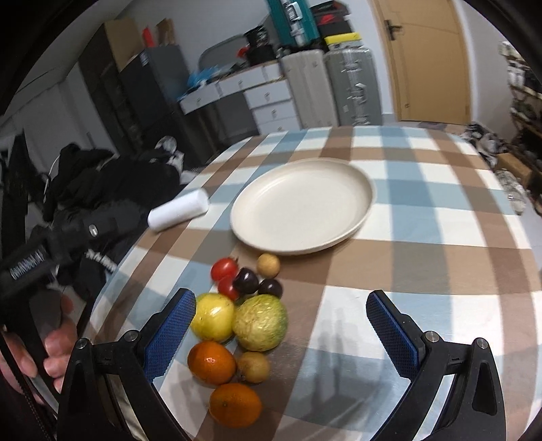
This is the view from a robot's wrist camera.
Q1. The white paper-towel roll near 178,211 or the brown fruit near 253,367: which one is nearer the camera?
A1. brown fruit

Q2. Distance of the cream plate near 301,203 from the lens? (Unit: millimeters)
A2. 298

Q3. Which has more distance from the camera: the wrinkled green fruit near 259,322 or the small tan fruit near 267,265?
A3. small tan fruit

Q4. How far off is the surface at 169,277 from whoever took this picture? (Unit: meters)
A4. 0.27

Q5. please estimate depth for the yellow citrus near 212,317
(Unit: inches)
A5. 6

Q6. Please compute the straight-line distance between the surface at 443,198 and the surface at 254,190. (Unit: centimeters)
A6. 30

